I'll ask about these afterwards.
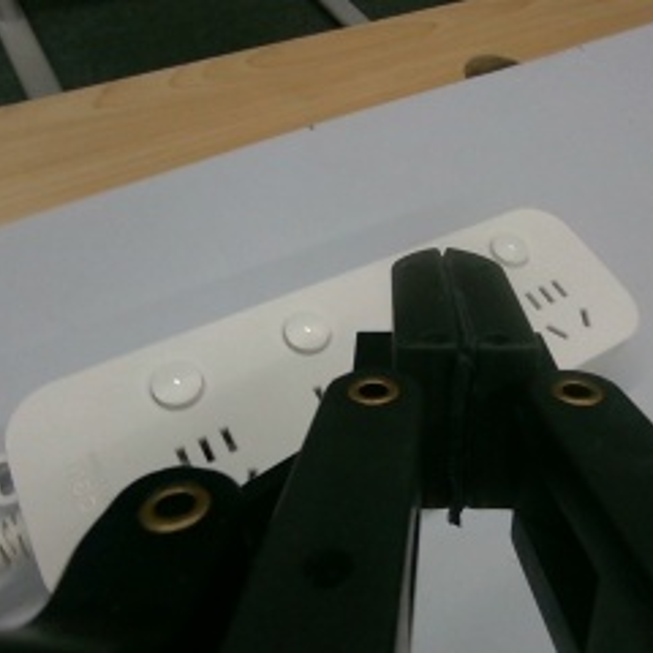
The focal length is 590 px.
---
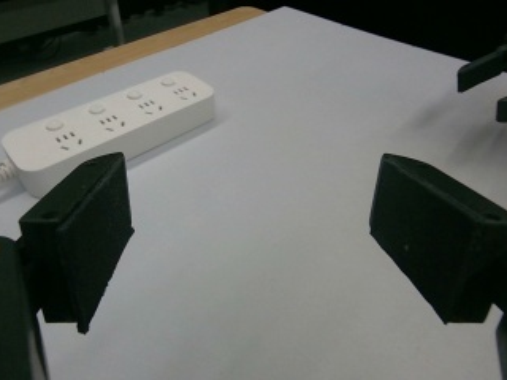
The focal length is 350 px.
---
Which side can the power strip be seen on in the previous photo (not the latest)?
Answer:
left
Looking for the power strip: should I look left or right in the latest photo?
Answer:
left
